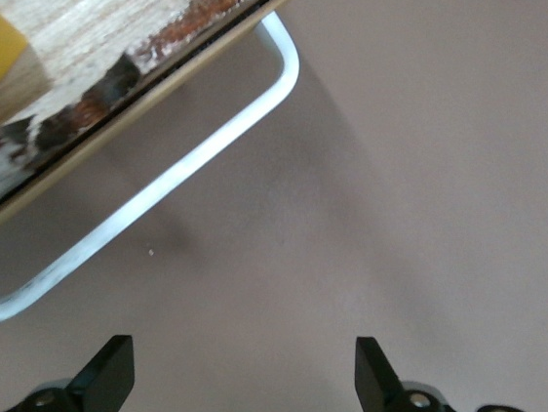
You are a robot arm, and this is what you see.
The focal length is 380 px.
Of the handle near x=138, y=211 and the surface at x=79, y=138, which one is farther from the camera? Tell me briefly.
The handle near x=138, y=211, by depth.
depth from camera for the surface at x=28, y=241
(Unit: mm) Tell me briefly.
About 266 millimeters from the camera.
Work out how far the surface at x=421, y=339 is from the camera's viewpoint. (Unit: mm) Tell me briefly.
Its depth is about 360 millimeters.
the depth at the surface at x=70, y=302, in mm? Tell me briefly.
The camera is 277 millimeters from the surface at x=70, y=302.
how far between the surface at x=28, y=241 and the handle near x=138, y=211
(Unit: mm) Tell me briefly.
Just about 177 millimeters.
